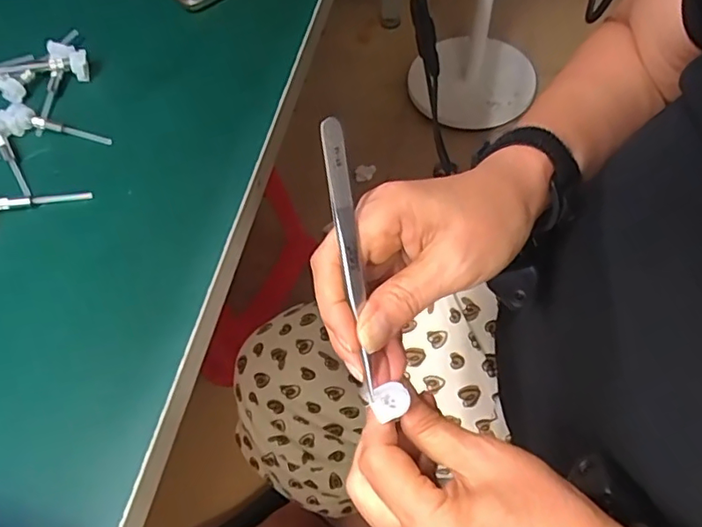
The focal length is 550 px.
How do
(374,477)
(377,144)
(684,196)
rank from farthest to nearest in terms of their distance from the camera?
(377,144) > (684,196) > (374,477)

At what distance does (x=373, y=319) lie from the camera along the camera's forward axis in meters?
0.25

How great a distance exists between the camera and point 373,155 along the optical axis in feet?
4.09

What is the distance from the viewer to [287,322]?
55.1 cm

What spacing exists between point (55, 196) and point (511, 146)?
261mm

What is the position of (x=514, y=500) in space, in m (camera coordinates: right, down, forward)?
(0.069, 0.099, 0.233)

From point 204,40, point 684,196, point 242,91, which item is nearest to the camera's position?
point 684,196

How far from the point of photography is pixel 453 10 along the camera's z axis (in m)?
1.53

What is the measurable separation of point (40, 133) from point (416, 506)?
0.31 meters

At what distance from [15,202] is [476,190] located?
0.841ft

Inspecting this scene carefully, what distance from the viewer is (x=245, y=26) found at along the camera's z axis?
1.263 feet

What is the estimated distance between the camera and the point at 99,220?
12.41 inches

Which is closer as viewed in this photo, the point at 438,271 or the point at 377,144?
the point at 438,271

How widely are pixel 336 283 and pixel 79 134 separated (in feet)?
0.67

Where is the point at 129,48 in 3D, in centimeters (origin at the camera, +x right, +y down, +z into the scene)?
(-14.8, -14.4, 37.2)

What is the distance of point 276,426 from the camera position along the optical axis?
54.5 cm

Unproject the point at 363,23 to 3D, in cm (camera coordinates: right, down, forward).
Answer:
(3.0, -57.5, 133.0)

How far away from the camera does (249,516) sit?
2.761 ft

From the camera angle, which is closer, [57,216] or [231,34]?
[57,216]

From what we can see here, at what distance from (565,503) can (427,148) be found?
1116mm

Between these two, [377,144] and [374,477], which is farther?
[377,144]

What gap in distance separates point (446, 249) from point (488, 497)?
0.355 feet

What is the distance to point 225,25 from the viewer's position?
0.39 m
